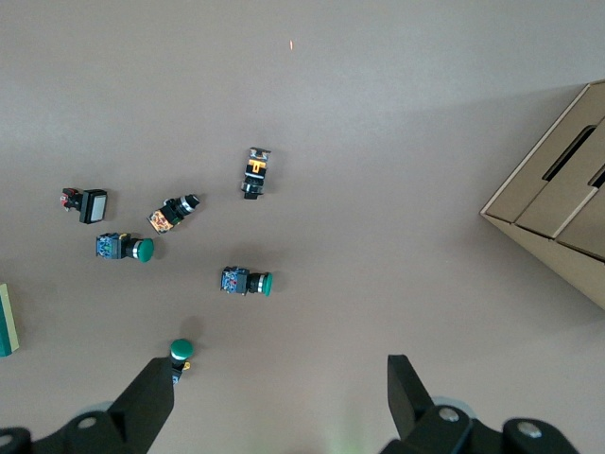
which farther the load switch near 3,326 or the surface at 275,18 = load switch near 3,326
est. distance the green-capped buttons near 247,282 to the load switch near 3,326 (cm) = 41.2
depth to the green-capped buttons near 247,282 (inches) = 22.9
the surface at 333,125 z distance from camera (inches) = 21.6
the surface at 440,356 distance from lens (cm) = 64.4
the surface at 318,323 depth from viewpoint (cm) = 62.7
